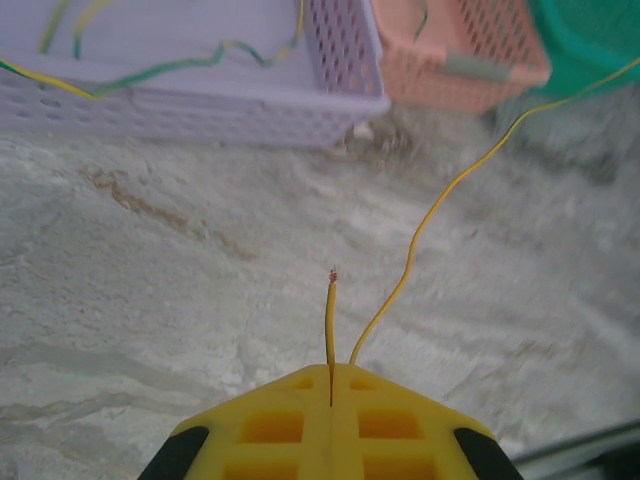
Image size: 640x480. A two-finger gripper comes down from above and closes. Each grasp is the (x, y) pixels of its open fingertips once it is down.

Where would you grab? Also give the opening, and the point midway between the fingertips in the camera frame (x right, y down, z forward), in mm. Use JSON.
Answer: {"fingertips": [[291, 369], [360, 260]], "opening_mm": 87, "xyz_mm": [2, 45, 252]}

